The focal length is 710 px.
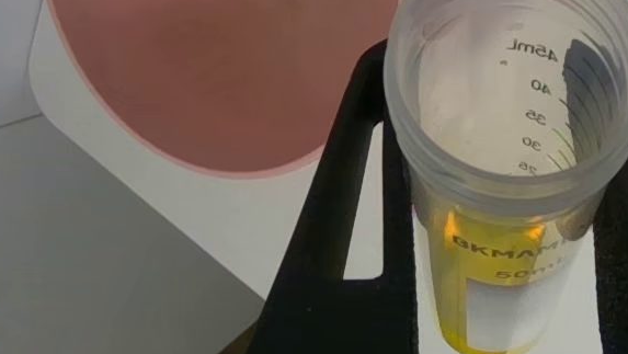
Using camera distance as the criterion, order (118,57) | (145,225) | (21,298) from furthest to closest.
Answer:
(145,225), (21,298), (118,57)

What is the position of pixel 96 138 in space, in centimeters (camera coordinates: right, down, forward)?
(-11.2, -2.2, 39.7)

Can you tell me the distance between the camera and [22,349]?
0.58 m

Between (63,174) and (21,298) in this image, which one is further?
(21,298)

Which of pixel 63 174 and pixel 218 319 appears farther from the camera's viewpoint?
pixel 218 319

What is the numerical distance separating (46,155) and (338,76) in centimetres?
25.1

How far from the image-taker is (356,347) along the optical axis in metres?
0.07

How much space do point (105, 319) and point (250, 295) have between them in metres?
0.26

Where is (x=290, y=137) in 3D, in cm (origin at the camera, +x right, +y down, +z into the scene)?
(-0.7, -1.5, 25.8)

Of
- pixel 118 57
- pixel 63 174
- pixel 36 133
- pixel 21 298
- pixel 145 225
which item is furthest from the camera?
pixel 145 225

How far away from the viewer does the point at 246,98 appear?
11.21 inches

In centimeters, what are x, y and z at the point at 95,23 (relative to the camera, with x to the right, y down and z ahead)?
(-8.1, -5.9, 27.8)

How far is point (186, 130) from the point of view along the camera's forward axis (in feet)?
0.89

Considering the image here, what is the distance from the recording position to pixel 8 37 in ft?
1.26

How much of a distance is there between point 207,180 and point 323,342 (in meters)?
0.29

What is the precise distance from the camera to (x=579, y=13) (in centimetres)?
9.8

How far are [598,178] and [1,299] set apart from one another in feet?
1.65

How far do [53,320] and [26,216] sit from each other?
13.2 centimetres

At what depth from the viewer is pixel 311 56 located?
0.949 ft

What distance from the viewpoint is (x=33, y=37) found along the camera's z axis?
39.6cm

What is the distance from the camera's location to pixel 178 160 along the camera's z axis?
0.855 ft

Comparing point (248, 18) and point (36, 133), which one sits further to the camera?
point (36, 133)

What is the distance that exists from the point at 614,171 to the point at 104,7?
23.6cm
